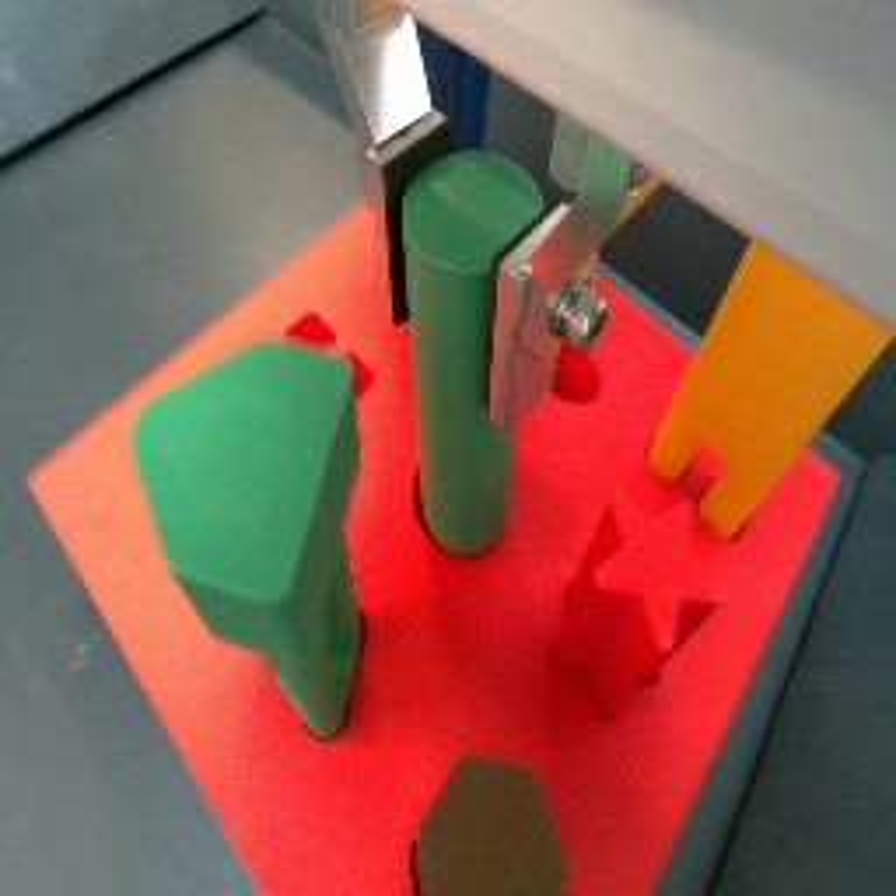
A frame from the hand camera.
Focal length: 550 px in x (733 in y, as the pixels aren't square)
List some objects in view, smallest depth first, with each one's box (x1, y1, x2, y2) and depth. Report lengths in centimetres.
green pentagonal block: [133, 343, 357, 738], 9.6 cm
brown hexagonal block: [413, 756, 567, 896], 11.9 cm
red star-shaped block: [550, 494, 718, 721], 14.7 cm
yellow block: [648, 245, 889, 539], 15.9 cm
red board: [32, 210, 836, 896], 18.6 cm
red star-shaped block: [284, 312, 374, 399], 25.1 cm

